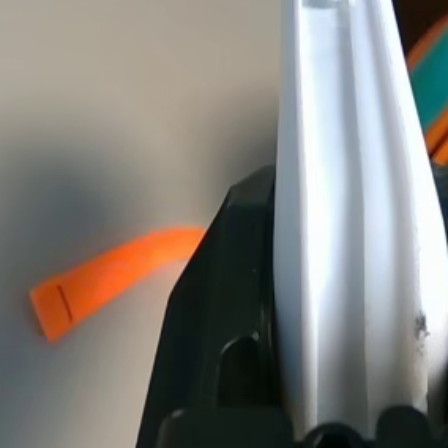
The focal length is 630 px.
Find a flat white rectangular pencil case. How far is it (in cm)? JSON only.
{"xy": [347, 175], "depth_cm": 9.1}
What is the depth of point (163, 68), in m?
0.435
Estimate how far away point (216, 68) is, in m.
0.481
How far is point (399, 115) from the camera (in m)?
0.097
